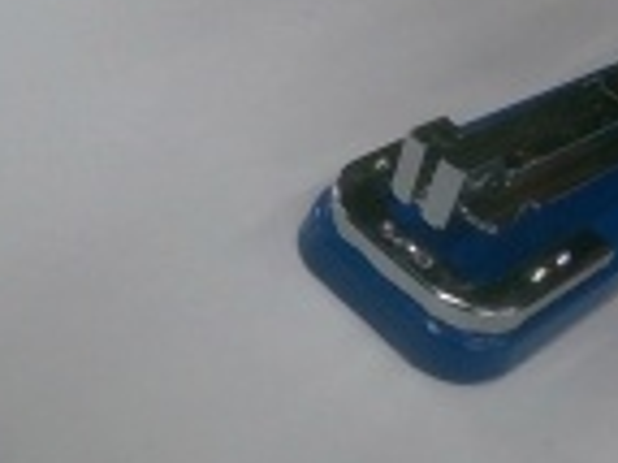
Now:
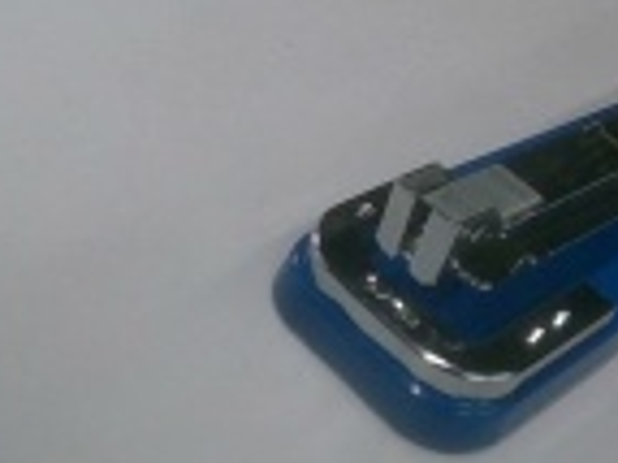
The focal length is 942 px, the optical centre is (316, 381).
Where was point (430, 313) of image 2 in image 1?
[442, 255]
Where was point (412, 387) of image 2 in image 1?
[428, 324]
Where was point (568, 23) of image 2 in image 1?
out of view
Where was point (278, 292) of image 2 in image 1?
[302, 241]
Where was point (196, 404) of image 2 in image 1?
[229, 345]
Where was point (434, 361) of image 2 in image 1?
[447, 299]
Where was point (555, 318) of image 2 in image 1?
[558, 258]
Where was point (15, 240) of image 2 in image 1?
[58, 201]
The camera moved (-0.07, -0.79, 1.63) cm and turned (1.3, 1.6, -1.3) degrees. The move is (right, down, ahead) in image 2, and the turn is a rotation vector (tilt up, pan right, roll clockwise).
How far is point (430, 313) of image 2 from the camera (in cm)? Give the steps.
Match in image 1: (442, 255)
Lens distortion: small
Without the rotation = (442, 255) rotated by (-1.3, -1.6, 1.3) degrees = (418, 280)
Disparity in y = 280 - 313 = -33 px
Pixels from centre = 280 - 381 = -101 px
Depth = (focal length * move down - pixels from centre * move ahead) / disparity = (942 * (-0.79) - (-101) * 1.63) / (-33) = (-744.18 - (-164.63)) / (-33) = -579.55 / (-33) = 17.6 cm
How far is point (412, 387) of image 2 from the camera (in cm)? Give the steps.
Match in image 1: (428, 324)
Lens distortion: small
Without the rotation = (428, 324) rotated by (-1.3, -1.6, 1.3) degrees = (402, 348)
Disparity in y = 348 - 387 = -39 px
Pixels from centre = 348 - 381 = -33 px
Depth = (focal length * move down - pixels from centre * move ahead) / disparity = (942 * (-0.79) - (-33) * 1.63) / (-39) = (-744.18 - (-53.79)) / (-39) = -690.39 / (-39) = 17.7 cm
